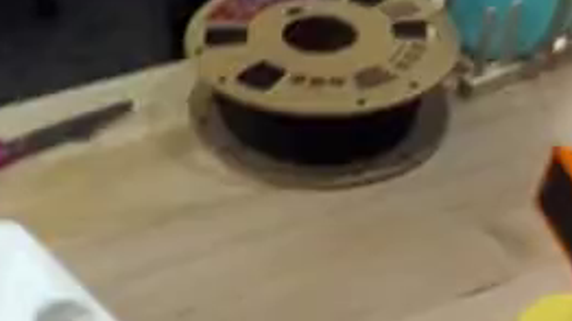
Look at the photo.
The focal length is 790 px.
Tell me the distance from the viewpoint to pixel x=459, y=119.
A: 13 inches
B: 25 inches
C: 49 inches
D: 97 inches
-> B
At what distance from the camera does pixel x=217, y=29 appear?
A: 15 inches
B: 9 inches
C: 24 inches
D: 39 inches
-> C
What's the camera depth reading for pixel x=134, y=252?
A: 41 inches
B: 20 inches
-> B
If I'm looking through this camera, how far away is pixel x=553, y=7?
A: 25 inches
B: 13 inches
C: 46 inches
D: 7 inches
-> A
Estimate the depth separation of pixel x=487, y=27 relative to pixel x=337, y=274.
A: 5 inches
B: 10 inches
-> A
